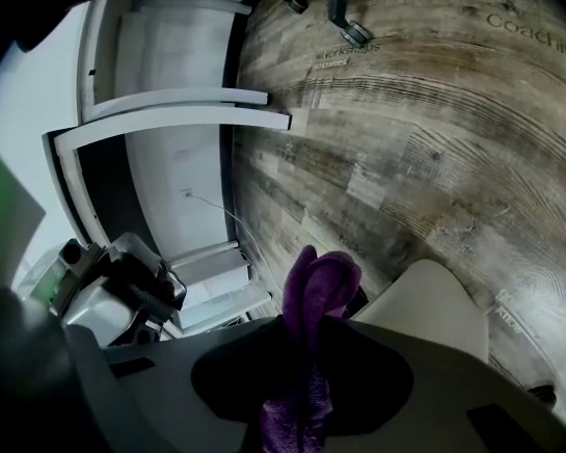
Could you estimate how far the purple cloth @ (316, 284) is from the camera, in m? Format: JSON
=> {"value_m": 0.100}
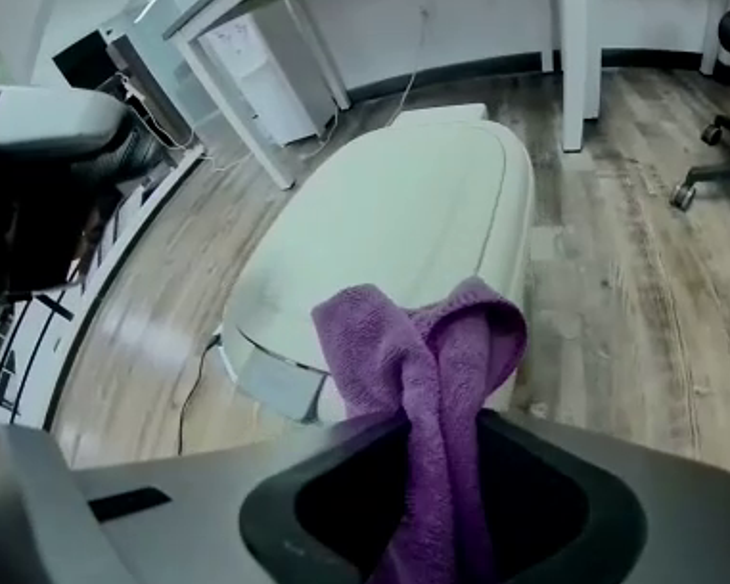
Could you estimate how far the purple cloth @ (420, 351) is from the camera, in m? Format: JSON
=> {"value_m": 0.107}
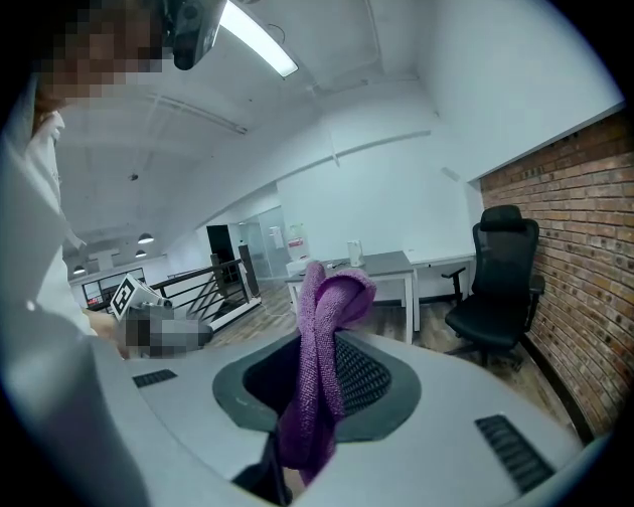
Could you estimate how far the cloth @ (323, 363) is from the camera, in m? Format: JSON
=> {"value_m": 0.089}
